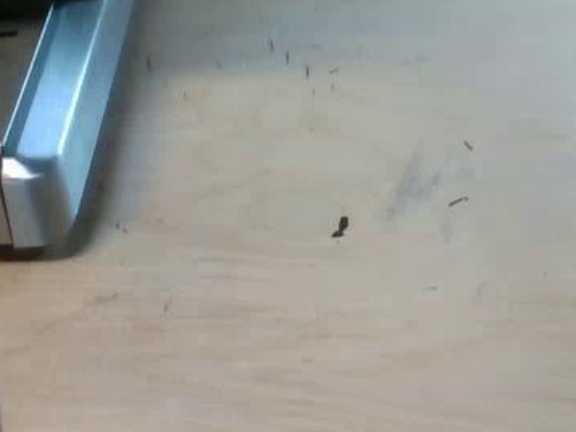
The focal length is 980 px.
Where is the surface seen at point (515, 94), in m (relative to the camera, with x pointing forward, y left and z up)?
(0.497, -0.115, 0.062)

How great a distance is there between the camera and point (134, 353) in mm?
415

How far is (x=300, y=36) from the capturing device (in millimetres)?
545

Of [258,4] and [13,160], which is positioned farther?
[258,4]

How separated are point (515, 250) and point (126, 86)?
0.744 feet

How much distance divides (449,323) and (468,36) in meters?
0.188

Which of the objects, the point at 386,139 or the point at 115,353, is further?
the point at 386,139

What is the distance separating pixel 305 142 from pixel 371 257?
0.081m

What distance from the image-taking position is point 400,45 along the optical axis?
53.1cm

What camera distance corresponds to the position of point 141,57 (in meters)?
0.544

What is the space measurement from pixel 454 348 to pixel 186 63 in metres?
0.229

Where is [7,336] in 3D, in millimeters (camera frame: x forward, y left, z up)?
(426, 121, -52)

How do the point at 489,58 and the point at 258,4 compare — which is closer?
the point at 489,58

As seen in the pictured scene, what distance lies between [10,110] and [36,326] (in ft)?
0.316

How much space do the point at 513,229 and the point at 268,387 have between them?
13.2cm

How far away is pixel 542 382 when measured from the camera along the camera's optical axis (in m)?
0.388

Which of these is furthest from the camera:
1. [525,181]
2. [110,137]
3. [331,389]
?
[110,137]

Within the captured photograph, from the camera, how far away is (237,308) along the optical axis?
0.425 metres

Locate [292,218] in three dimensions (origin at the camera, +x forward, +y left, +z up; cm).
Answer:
(45.6, -0.2, -0.1)

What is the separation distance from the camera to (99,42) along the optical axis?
0.480 m

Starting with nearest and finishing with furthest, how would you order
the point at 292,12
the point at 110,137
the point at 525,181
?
1. the point at 525,181
2. the point at 110,137
3. the point at 292,12

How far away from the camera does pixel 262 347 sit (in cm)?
41.1

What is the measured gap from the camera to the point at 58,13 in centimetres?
48.7
